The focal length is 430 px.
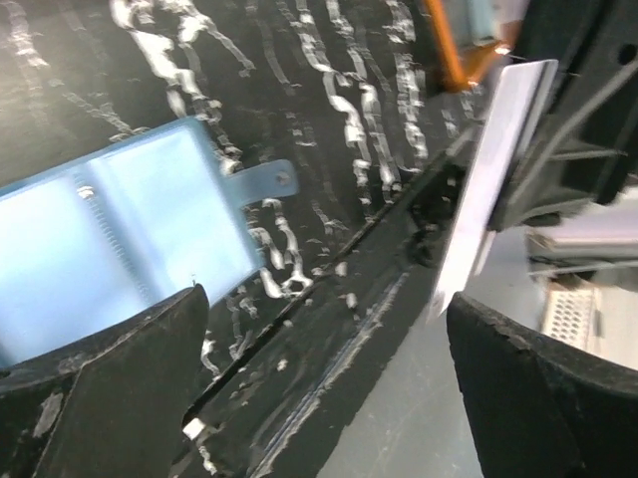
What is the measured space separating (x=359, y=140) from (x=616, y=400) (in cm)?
34.4

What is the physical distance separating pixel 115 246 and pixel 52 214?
0.033 meters

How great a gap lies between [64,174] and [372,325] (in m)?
0.277

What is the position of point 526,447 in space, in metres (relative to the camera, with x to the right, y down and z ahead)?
(0.042, 0.042, 0.085)

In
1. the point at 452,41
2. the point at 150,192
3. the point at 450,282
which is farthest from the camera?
the point at 452,41

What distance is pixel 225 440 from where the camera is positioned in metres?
0.270

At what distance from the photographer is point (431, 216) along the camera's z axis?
473 mm

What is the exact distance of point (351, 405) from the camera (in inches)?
14.22

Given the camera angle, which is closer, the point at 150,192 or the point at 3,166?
the point at 3,166

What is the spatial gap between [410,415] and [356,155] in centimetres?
26.7

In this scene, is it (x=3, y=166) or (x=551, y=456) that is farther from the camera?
(x=3, y=166)

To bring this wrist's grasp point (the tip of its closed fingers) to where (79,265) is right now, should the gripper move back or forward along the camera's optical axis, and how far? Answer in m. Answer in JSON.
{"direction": "forward", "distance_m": 0.043}

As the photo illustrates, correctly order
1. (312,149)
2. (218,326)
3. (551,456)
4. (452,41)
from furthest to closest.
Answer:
(452,41)
(312,149)
(218,326)
(551,456)

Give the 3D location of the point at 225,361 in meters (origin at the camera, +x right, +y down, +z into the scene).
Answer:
(-0.058, 0.077, 0.270)

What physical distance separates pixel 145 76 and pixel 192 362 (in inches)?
6.77

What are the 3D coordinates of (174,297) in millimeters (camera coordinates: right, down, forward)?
(-44, 18, 132)

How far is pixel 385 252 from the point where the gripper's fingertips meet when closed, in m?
0.271

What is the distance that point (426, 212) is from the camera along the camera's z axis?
0.465 metres

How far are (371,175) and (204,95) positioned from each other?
180mm

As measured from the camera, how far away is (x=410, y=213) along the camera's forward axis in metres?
0.449

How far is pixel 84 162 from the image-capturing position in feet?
0.675

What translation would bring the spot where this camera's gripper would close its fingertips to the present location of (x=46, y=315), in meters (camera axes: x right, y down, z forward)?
(-0.113, 0.012, 0.028)

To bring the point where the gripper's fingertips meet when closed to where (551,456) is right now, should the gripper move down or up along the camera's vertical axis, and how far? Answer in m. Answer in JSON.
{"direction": "down", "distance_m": 0.020}

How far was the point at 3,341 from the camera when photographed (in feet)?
0.539

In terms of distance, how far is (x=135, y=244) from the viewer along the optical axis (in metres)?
0.219

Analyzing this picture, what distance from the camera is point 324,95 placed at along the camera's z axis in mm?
350
